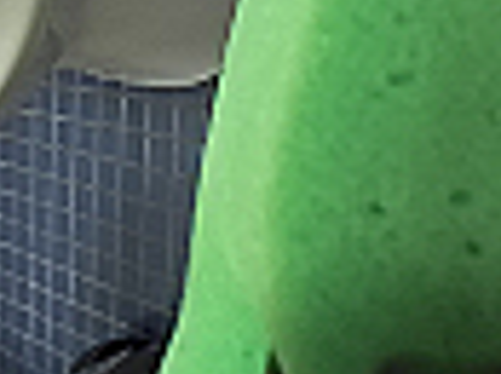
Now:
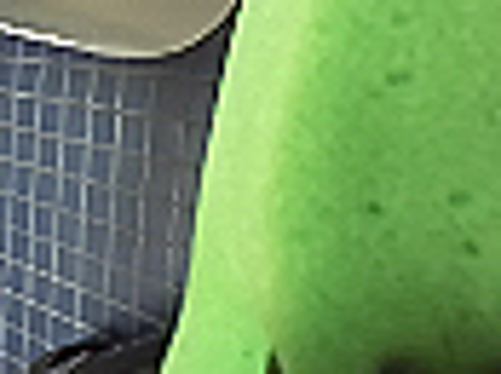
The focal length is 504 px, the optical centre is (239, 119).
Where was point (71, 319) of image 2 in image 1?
[111, 318]
